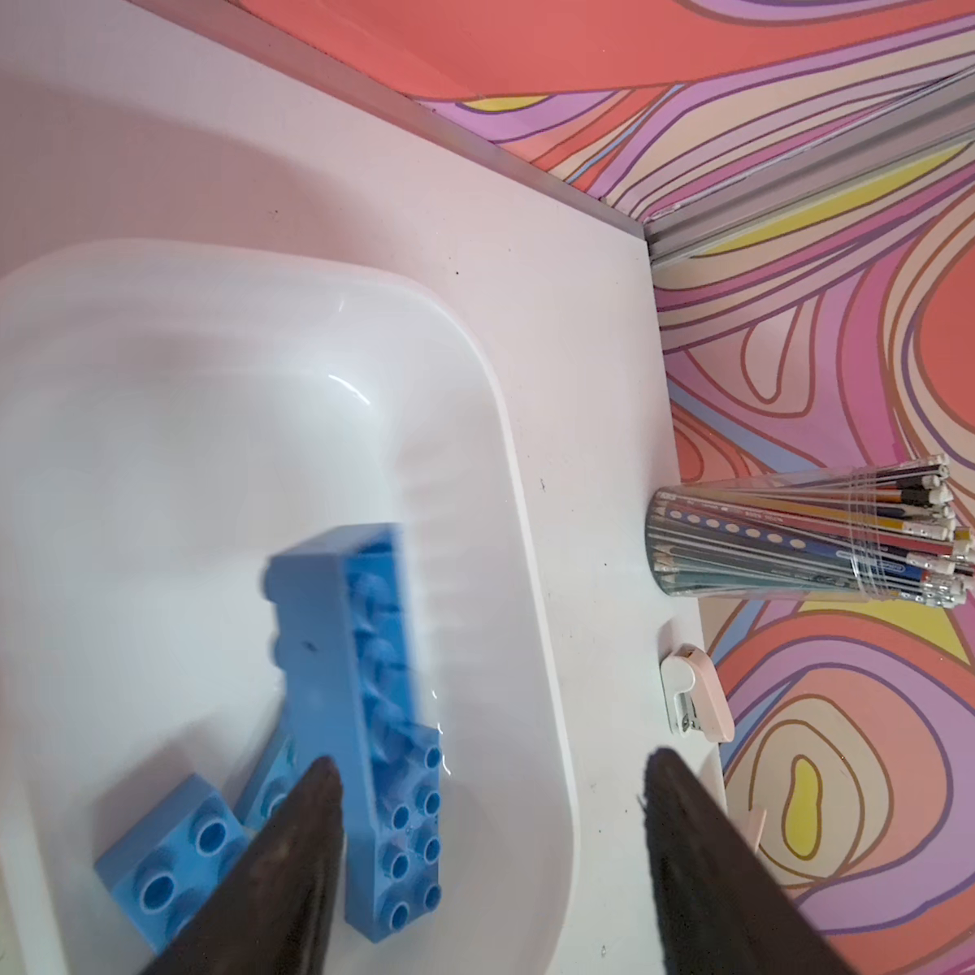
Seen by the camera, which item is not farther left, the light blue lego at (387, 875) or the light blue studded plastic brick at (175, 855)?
The light blue lego
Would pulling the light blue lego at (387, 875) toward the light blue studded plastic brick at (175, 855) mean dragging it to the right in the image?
No
